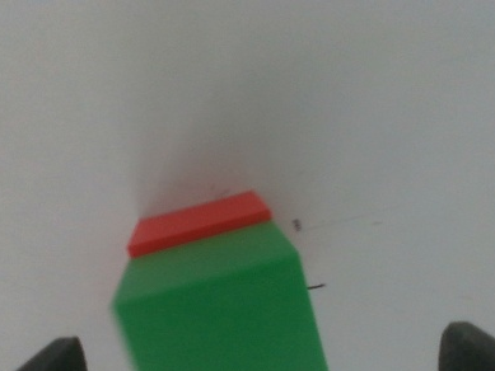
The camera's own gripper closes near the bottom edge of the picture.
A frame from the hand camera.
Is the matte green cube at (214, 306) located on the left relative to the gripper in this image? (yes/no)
yes
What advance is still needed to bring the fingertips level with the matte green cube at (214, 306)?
~2.9cm
